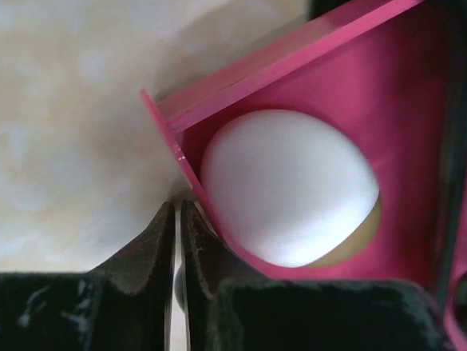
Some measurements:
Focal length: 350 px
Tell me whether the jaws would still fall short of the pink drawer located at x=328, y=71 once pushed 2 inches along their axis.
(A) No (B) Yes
(A) No

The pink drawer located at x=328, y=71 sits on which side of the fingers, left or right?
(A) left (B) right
(B) right

